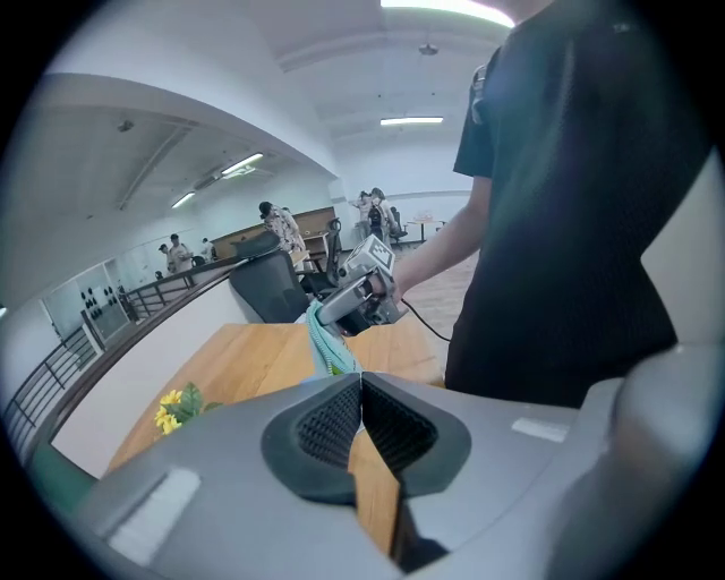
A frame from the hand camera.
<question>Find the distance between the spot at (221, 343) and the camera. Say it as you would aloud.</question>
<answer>two feet</answer>
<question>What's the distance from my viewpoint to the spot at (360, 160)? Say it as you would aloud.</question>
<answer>twelve feet</answer>
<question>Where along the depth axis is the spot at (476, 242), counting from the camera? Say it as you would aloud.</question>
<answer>one foot</answer>
